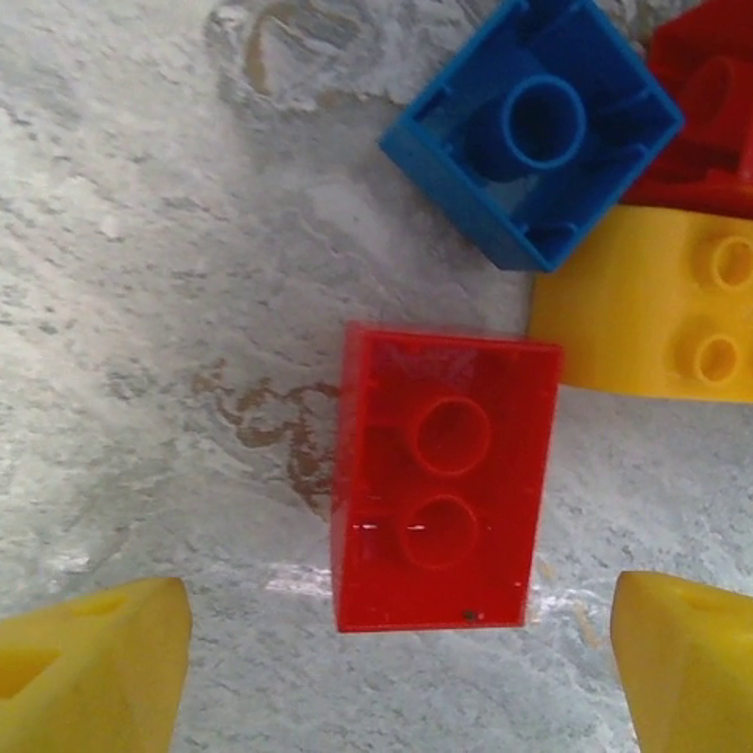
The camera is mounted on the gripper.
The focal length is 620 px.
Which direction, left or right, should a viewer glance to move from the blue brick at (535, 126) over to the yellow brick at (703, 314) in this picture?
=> right
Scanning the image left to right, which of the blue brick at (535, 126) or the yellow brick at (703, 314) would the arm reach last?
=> the yellow brick
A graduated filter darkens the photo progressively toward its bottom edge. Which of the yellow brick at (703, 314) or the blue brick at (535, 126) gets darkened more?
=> the yellow brick
